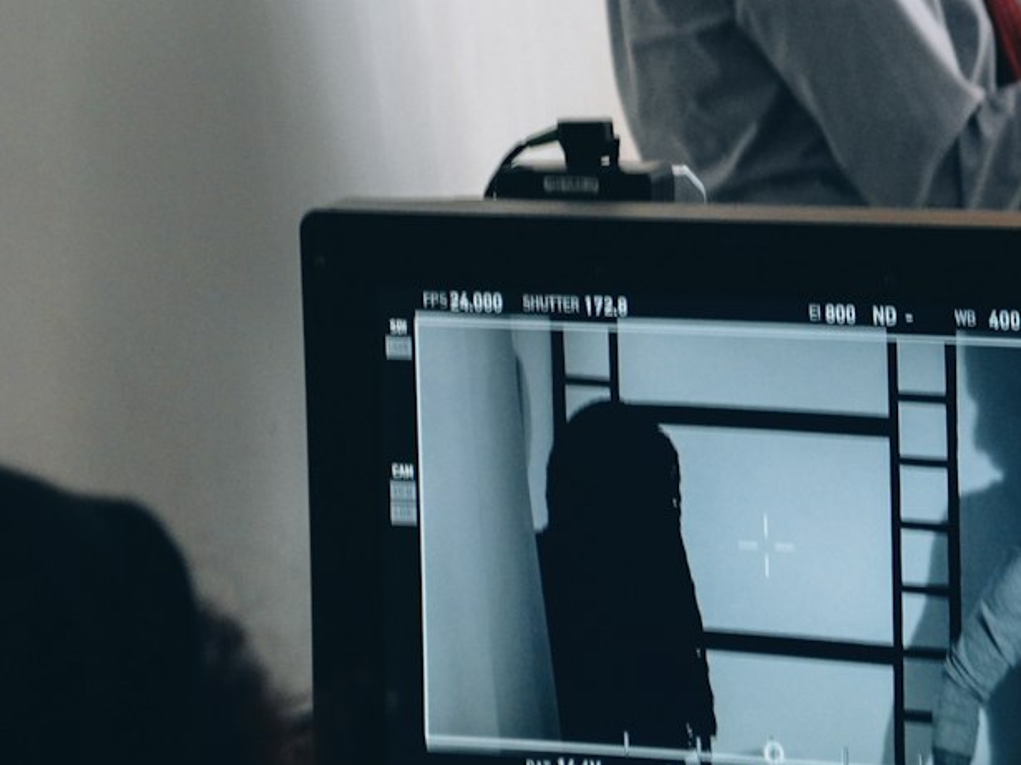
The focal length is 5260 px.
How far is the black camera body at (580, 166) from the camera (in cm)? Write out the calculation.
Edges: (484, 190), (703, 190)
Real size ≈ 11.6 cm
Size in pixels = 703 − 484 = 219 px
Depth = focal length × real size / size in pixels = 5260 × 11.6 / 219 = 278.6 cm
